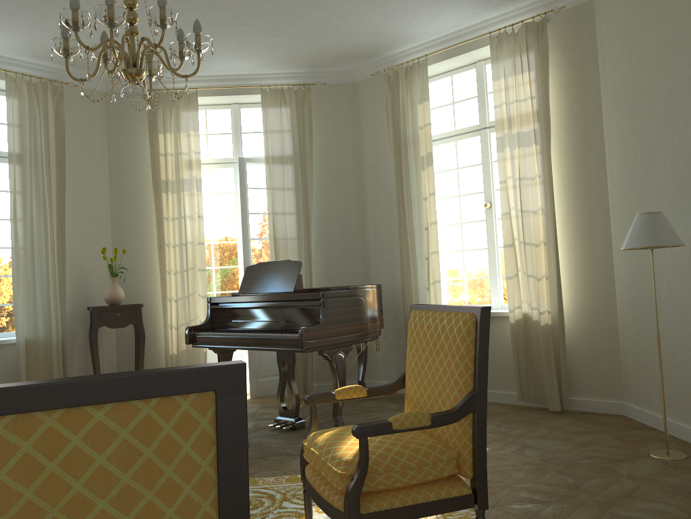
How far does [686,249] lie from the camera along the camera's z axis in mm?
4007

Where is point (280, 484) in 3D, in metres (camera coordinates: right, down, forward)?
(-0.40, 1.37, 3.65)

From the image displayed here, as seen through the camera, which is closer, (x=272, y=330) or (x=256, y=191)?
(x=272, y=330)

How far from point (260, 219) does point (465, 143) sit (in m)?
2.42

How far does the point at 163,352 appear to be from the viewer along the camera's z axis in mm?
6603

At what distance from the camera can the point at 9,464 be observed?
885 mm

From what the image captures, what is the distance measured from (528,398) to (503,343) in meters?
0.55

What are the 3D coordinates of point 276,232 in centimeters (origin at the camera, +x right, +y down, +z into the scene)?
(-75, -30, 647)

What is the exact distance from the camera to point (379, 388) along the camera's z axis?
287 centimetres

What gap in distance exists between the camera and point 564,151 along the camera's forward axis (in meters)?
5.25

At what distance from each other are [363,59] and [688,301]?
13.2 ft

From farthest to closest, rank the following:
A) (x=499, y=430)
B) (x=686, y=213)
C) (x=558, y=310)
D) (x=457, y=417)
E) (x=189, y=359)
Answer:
1. (x=189, y=359)
2. (x=558, y=310)
3. (x=499, y=430)
4. (x=686, y=213)
5. (x=457, y=417)

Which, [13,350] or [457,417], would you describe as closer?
[457,417]

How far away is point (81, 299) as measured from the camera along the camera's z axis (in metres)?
6.34

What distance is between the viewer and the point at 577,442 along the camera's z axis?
4.22 m

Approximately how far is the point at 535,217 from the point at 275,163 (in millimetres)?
2863

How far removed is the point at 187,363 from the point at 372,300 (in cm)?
259

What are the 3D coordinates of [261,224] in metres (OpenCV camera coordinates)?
(-0.96, -0.40, 6.84)

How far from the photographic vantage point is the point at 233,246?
7.01m

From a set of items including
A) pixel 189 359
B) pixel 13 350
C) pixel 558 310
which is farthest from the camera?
pixel 189 359

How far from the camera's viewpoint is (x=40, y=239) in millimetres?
5884

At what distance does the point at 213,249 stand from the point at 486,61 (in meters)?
3.64

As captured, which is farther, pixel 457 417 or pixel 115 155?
pixel 115 155
